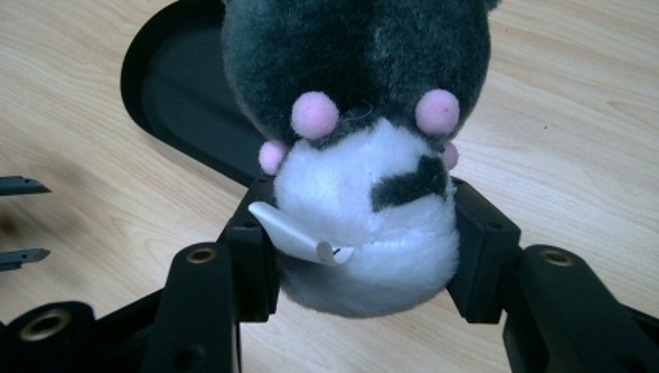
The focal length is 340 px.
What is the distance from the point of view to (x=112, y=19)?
0.385 m

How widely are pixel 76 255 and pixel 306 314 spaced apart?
23.9 cm

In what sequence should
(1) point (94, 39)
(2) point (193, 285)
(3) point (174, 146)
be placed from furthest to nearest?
1. (1) point (94, 39)
2. (3) point (174, 146)
3. (2) point (193, 285)

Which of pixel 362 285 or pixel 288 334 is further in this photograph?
pixel 288 334

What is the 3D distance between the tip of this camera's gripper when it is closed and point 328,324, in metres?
0.192

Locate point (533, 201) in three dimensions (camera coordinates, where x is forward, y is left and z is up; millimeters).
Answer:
(265, -162, -12)

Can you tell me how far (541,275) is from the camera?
63 mm

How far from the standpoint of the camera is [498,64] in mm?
295

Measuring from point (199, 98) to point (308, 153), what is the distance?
0.982 ft

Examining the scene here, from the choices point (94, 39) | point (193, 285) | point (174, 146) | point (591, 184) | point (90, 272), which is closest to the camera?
point (193, 285)

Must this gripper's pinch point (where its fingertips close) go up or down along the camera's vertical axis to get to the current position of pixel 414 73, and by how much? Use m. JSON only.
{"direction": "up", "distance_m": 0.030}

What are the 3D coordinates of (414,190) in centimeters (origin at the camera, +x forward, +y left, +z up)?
(7.4, -1.9, -0.1)

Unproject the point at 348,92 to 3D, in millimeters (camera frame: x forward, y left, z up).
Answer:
(72, -4, 20)

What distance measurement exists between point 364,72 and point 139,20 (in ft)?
1.351

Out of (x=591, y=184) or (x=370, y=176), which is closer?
(x=370, y=176)

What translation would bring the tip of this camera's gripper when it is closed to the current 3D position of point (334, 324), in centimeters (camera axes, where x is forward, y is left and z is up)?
(16.0, 0.4, -10.5)

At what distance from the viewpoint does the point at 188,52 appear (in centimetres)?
35.1

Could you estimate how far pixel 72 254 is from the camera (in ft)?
1.089

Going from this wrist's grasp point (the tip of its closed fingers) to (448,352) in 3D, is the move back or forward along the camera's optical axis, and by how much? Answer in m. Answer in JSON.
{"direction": "forward", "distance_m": 0.141}

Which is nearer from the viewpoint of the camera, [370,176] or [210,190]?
[370,176]

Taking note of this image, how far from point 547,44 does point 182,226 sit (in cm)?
36.5

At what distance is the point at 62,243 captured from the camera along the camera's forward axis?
337 millimetres

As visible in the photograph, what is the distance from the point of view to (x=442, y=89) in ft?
0.238

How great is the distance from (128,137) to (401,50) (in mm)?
358

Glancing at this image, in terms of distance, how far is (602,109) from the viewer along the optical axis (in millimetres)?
270

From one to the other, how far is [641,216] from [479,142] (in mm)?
126

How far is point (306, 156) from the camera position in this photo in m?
0.078
